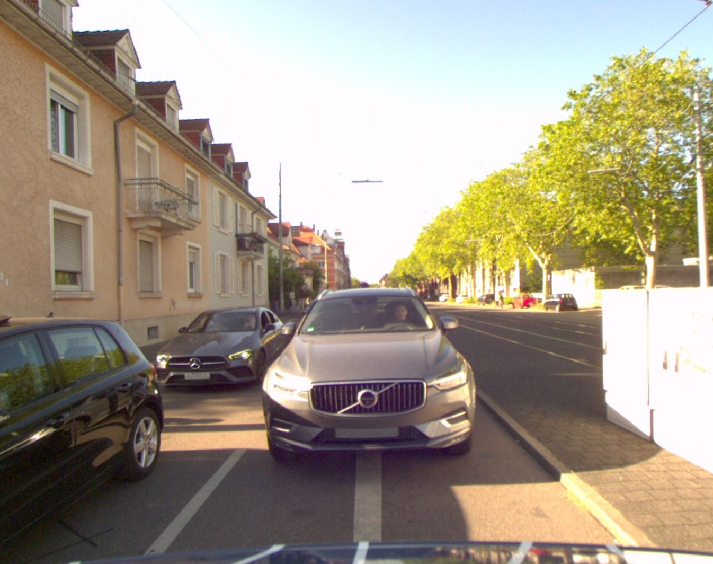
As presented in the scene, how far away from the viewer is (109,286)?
44.8 ft

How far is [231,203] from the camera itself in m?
25.9

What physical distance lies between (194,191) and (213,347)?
1420 centimetres

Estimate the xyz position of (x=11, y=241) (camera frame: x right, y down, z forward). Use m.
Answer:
(-7.07, -0.81, 10.08)

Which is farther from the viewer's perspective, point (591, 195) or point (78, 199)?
point (591, 195)

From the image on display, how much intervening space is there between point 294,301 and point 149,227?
32.1 metres

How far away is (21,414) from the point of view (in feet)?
10.1

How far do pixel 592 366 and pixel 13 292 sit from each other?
11833 millimetres

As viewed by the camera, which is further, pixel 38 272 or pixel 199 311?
pixel 199 311

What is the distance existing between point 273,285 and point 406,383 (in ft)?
115

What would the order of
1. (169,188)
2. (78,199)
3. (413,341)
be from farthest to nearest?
1. (169,188)
2. (78,199)
3. (413,341)

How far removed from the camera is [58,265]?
11.8 meters

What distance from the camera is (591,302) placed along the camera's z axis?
41.7 metres

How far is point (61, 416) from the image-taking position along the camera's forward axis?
129 inches

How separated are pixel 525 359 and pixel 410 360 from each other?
291 inches

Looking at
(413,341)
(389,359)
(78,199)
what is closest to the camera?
(389,359)

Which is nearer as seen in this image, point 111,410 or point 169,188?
point 111,410

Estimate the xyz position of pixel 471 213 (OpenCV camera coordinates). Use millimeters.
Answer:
(13615, -7970, 56831)

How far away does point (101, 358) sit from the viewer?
4.06 metres

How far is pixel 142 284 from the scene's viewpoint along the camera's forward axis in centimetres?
1611

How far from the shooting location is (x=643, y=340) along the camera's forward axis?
4379mm

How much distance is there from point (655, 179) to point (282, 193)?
25.7 meters

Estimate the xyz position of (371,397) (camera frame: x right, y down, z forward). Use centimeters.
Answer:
(12, 93, 383)
